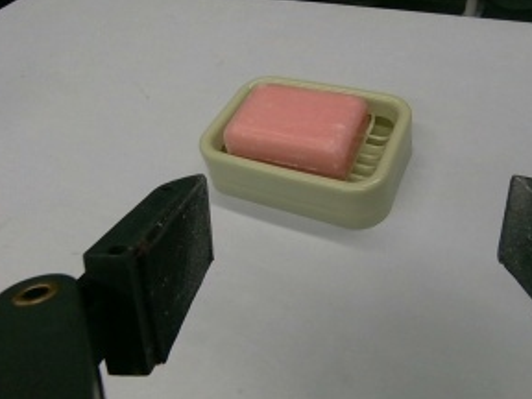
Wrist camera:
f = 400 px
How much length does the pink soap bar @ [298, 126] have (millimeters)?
77
